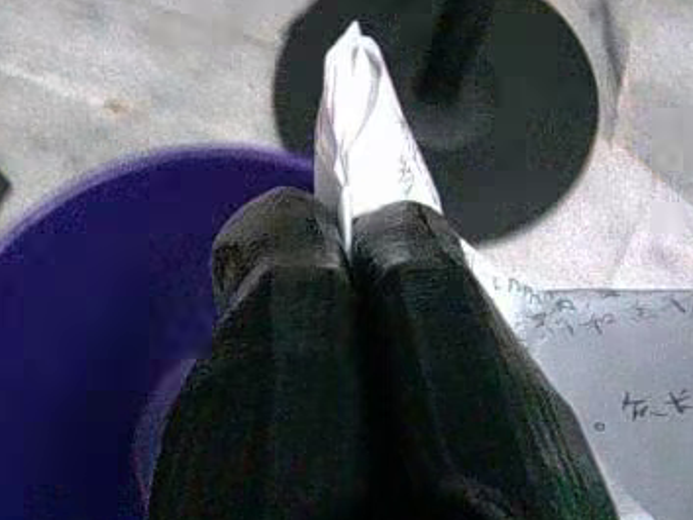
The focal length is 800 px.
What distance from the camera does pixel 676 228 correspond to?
0.70m

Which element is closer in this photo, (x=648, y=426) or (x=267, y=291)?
(x=267, y=291)

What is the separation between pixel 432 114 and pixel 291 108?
123 millimetres

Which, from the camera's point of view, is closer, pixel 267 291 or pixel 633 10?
pixel 267 291

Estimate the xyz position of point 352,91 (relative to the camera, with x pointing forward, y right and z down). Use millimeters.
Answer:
(97, 1, -21)

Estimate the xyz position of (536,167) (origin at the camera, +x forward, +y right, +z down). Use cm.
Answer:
(67.9, 15.8, -7.8)

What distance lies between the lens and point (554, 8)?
28.48 inches

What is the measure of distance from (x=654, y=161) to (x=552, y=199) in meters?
0.11

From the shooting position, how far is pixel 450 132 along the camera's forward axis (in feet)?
2.24

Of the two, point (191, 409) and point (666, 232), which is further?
point (666, 232)

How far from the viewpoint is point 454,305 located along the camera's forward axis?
69 mm

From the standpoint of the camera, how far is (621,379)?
0.11 metres

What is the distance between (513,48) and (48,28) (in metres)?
0.43

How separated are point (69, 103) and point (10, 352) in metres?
0.36

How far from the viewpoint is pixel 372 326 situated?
7.2 cm

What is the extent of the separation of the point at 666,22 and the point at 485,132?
0.22m

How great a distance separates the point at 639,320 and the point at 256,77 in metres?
0.64

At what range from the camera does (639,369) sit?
0.351 feet

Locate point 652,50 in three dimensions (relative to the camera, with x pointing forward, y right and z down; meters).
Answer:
(0.738, 0.278, -0.192)

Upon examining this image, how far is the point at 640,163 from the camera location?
2.326ft

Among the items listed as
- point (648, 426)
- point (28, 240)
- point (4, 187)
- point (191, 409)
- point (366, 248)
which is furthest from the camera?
point (4, 187)

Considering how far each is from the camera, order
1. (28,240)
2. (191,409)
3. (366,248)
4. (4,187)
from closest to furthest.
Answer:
(191,409), (366,248), (28,240), (4,187)

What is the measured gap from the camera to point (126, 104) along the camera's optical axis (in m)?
0.70
